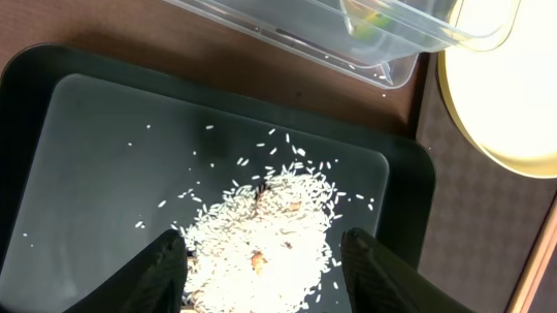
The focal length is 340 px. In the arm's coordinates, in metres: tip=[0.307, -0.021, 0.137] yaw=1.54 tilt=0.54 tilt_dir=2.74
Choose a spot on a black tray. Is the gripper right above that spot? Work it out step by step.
Black tray: at (77, 173)
Going straight down, the gripper lands at: (213, 185)
Gap right in the picture ≈ -0.089 m
Gap up in the picture ≈ 0.008 m
Picture right, in the arm's axes = (cos(yaw), sin(yaw)) = (cos(1.54), sin(1.54)) = (0.031, 1.000)
Picture up, in the arm's axes = (-sin(yaw), cos(yaw)) = (-1.000, 0.031)
Move = gap right · picture right + gap up · picture up = -0.089 · (0.031, 1.000) + 0.008 · (-1.000, 0.031) = (-0.011, -0.089) m
Goal = tip + move = (0.307, -0.021) + (-0.011, -0.089) = (0.296, -0.110) m
Distance to move = √((-0.011)² + (-0.089)²) = 0.090 m
Lined up (within 0.02 m)? 0.090 ≥ 0.02, so no
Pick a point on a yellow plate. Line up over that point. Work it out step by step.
Yellow plate: at (516, 85)
Going straight down, the gripper lands at: (213, 185)
Gap right in the picture ≈ 0.257 m
Gap up in the picture ≈ 0.083 m
Picture right, in the arm's axes = (cos(yaw), sin(yaw)) = (cos(1.54), sin(1.54)) = (0.031, 1.000)
Picture up, in the arm's axes = (-sin(yaw), cos(yaw)) = (-1.000, 0.031)
Move = gap right · picture right + gap up · picture up = 0.257 · (0.031, 1.000) + 0.083 · (-1.000, 0.031) = (-0.075, 0.260) m
Goal = tip + move = (0.307, -0.021) + (-0.075, 0.260) = (0.232, 0.239) m
Distance to move = √((-0.075)² + 0.260²) = 0.271 m
Lined up before the move (within 0.02 m)? 0.271 ≥ 0.02, so no
